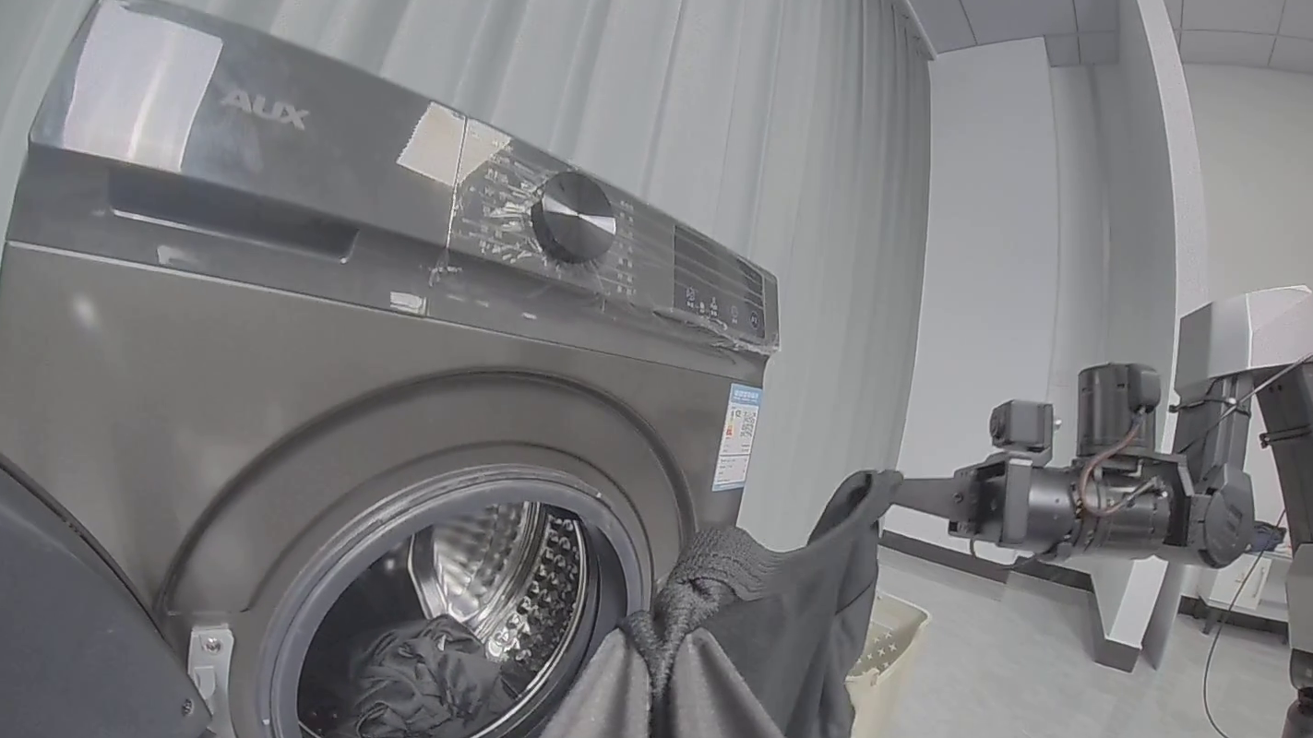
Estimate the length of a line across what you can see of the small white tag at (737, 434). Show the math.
Physical size ≈ 11.4 cm
Opposite edges: (727, 490), (747, 386)
Size in pixels = √((747 − 727)² + (490 − 386)²) = 106 px
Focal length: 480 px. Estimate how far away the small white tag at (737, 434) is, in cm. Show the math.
Depth = focal length × physical size ÷ size in pixels = 480 × 11.4 ÷ 106 = 51.6 cm
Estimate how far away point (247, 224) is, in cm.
17.9
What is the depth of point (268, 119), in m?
0.173
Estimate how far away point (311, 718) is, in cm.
30.6
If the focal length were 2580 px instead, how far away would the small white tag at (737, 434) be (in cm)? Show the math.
Depth = focal length × physical size ÷ size in pixels = 2580 × 11.4 ÷ 106 = 277.5 cm
